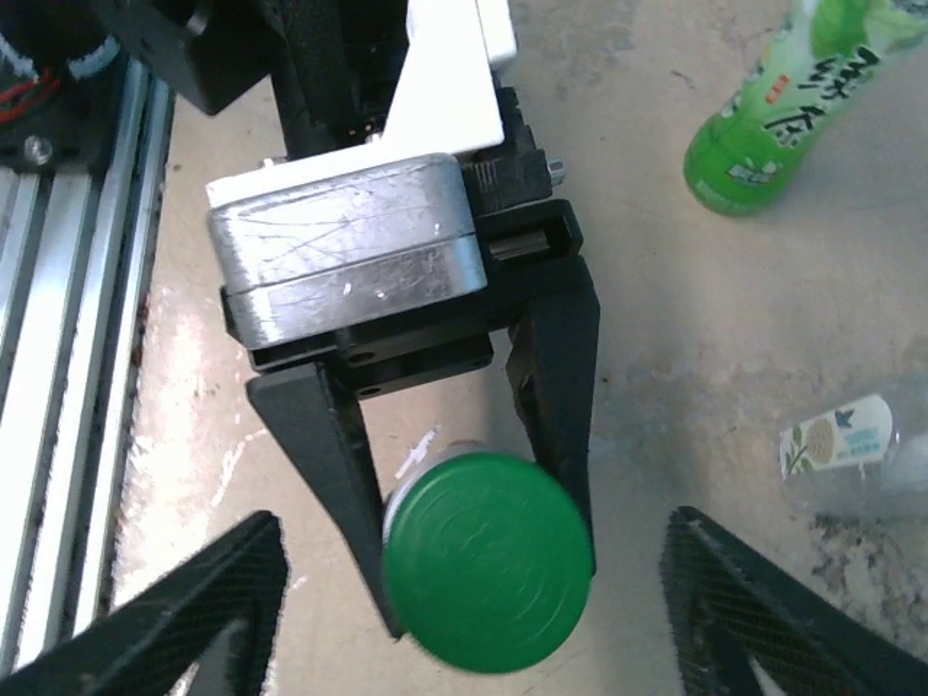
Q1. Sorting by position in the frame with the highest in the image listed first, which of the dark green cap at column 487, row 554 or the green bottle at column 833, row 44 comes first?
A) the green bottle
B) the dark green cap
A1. A) the green bottle

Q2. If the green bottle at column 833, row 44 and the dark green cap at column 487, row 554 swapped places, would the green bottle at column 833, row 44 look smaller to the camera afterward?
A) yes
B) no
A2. B) no

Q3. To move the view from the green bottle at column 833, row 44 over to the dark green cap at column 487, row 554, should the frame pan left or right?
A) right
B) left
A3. B) left

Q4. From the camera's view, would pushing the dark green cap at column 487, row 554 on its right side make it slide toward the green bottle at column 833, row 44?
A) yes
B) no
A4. B) no

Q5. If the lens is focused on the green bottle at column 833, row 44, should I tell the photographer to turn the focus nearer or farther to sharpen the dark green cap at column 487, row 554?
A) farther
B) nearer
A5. B) nearer

